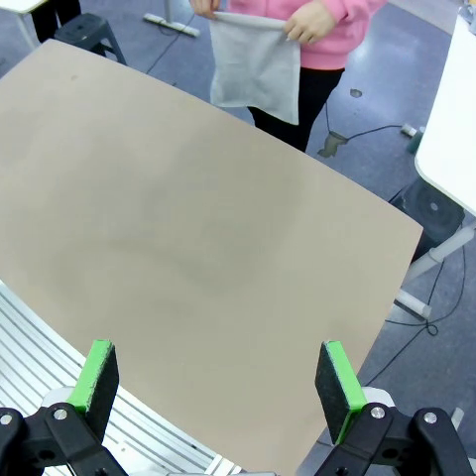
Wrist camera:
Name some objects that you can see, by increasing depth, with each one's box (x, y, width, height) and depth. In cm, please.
black stool: [390, 178, 75, 83]; 121.7 cm
black cable: [364, 247, 103, 140]; 148.0 cm
black stool: [55, 13, 72, 51]; 163.5 cm

